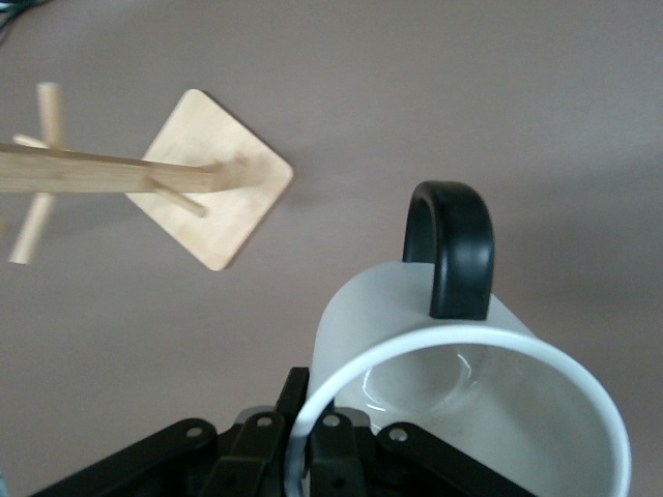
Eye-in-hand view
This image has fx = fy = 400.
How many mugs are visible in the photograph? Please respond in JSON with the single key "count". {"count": 1}
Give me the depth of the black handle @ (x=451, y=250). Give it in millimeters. 108 mm.
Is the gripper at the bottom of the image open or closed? Closed, on the rim
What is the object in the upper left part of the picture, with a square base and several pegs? A wooden mug stand
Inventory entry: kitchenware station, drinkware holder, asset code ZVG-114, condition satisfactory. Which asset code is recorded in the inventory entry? ZVG-114
